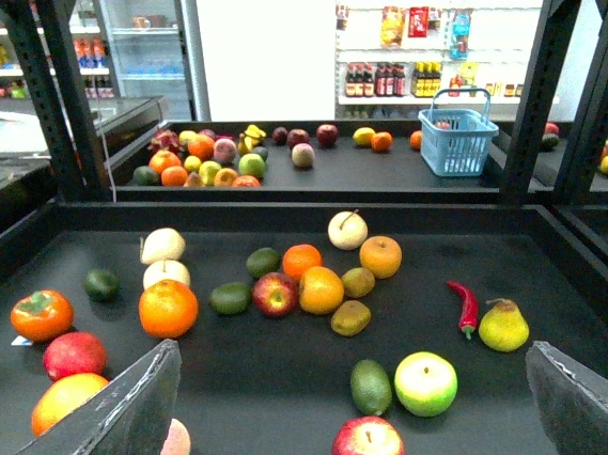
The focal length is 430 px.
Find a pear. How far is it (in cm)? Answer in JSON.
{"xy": [504, 326], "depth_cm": 67.9}
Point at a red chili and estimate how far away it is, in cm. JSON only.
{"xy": [465, 308], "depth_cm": 76.7}
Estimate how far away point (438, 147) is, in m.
1.395
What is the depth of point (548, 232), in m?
0.964
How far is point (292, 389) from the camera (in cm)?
62.9
